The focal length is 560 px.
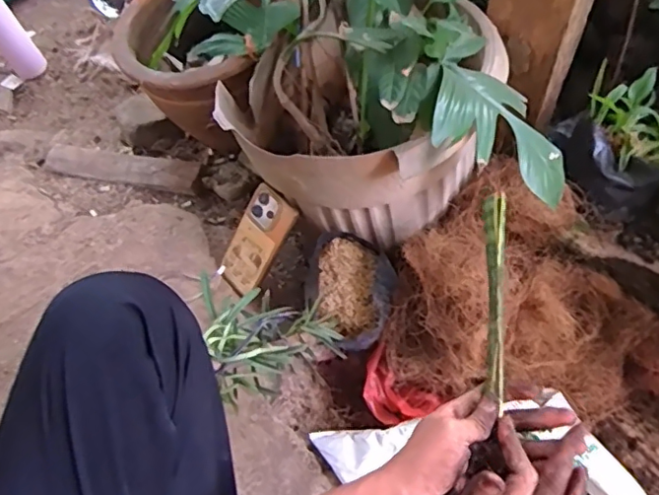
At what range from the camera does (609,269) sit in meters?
0.762

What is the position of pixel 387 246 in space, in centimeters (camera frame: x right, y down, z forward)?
(7.8, -0.2, 77.1)

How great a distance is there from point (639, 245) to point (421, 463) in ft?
1.719

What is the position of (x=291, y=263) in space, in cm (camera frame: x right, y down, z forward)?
(-6.0, 2.5, 87.6)

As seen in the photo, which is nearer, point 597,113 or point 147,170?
point 597,113

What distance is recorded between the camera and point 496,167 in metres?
0.754

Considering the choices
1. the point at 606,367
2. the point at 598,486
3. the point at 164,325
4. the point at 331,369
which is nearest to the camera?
the point at 164,325

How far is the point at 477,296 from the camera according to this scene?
0.613m

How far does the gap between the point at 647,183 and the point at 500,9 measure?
0.295m

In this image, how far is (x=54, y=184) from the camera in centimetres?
102.6

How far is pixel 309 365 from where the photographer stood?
0.797 meters

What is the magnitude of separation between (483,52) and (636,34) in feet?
2.115

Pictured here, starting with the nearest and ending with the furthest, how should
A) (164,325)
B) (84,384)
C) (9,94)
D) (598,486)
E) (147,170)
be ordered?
(84,384) < (164,325) < (598,486) < (147,170) < (9,94)

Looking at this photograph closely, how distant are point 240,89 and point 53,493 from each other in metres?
0.625

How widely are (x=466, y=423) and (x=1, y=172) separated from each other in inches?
38.78

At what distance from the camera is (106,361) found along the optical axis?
1.253 feet

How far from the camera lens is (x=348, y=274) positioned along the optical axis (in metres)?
0.753

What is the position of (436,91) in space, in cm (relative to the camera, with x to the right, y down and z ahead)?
(10.9, -15.9, 58.2)

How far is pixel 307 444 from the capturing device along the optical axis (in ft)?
2.393

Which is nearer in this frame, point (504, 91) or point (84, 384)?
point (84, 384)

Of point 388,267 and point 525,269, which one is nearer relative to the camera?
point 525,269

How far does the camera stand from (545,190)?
606 mm

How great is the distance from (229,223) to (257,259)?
0.565 ft
